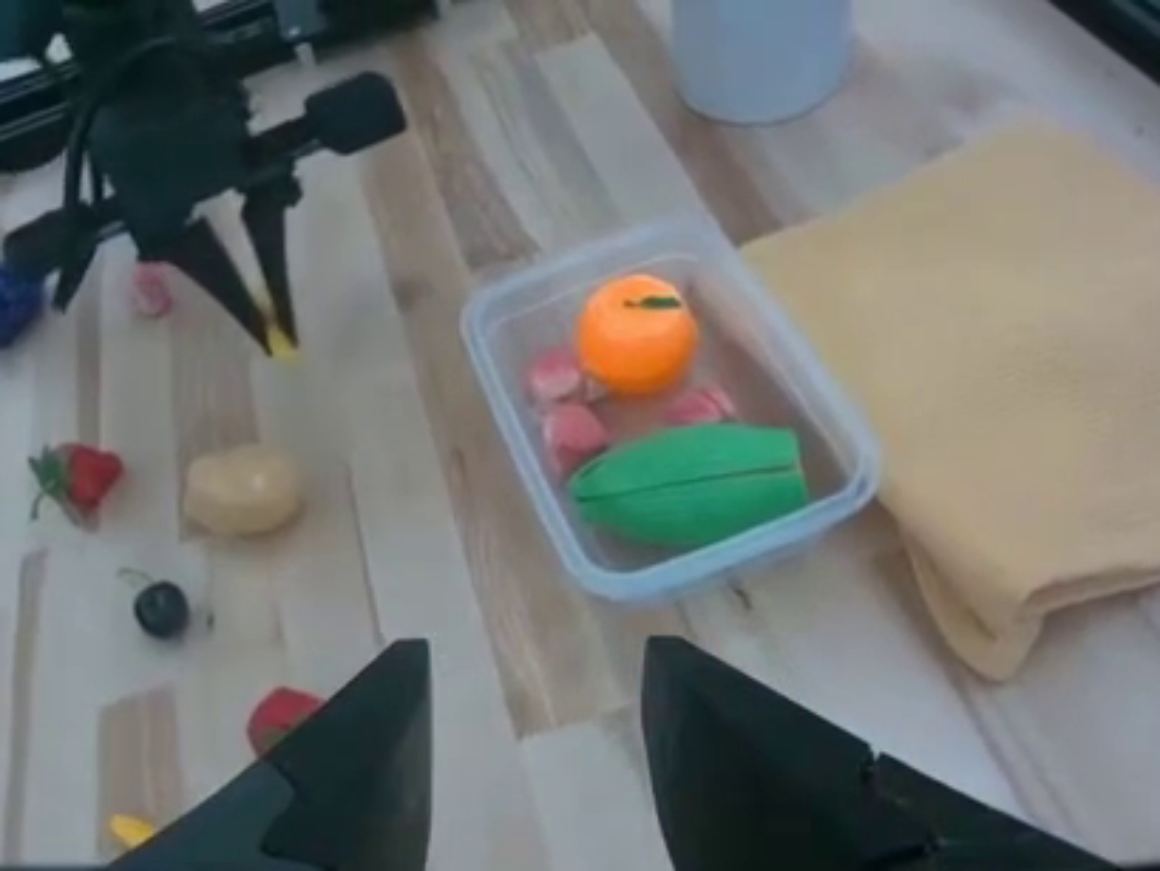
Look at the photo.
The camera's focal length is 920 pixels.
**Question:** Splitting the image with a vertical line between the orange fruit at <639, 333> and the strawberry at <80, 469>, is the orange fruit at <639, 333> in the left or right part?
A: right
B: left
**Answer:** A

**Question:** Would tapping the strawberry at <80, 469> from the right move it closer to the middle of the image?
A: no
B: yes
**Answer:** A

